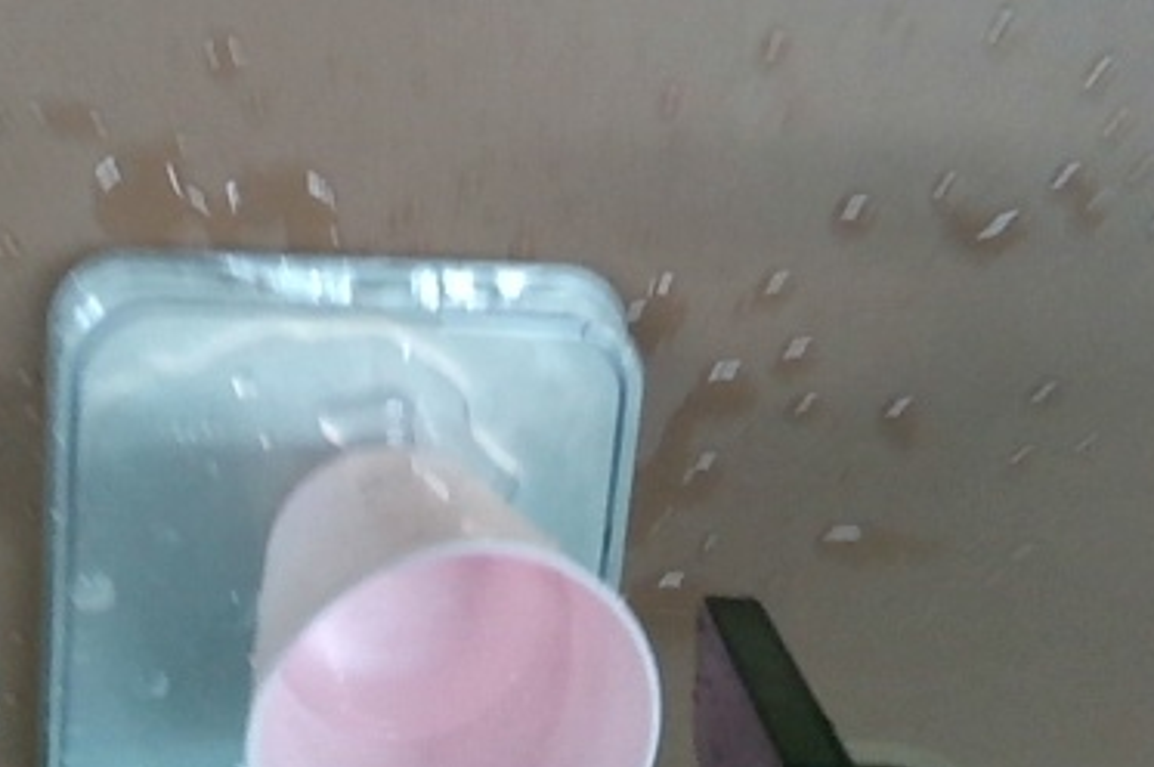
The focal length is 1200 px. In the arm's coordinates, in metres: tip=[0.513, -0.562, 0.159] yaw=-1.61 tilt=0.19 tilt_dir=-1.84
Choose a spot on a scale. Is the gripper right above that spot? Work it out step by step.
Scale: at (208, 372)
Spot straight below the gripper: (280, 405)
Error right in the image ≈ -0.016 m
Error up in the image ≈ 0.009 m
Image right, in the arm's axes = (cos(yaw), sin(yaw)) = (cos(-1.61), sin(-1.61)) = (-0.039, -0.999)
Image up, in the arm's axes = (-sin(yaw), cos(yaw)) = (0.999, -0.039)
Move = error right · image right + error up · image up = -0.016 · (-0.039, -0.999) + 0.009 · (0.999, -0.039) = (0.010, 0.016) m
Target = tip + move = (0.513, -0.562) + (0.010, 0.016) = (0.523, -0.546) m
Distance to move = √(0.010² + 0.016²) = 0.019 m
Lined up (within 0.02 m)? 0.019 < 0.02, so yes
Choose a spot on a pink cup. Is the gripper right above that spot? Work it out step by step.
Pink cup: at (456, 688)
Spot straight below the gripper: (280, 405)
Error right in the image ≈ 0.035 m
Error up in the image ≈ -0.062 m
Image right, in the arm's axes = (cos(yaw), sin(yaw)) = (cos(-1.61), sin(-1.61)) = (-0.039, -0.999)
Image up, in the arm's axes = (-sin(yaw), cos(yaw)) = (0.999, -0.039)
Move = error right · image right + error up · image up = 0.035 · (-0.039, -0.999) + (-0.062) · (0.999, -0.039) = (-0.063, -0.033) m
Target = tip + move = (0.513, -0.562) + (-0.063, -0.033) = (0.450, -0.595) m
Distance to move = √((-0.063)² + (-0.033)²) = 0.071 m
Lined up (within 0.02 m)? 0.071 ≥ 0.02, so no
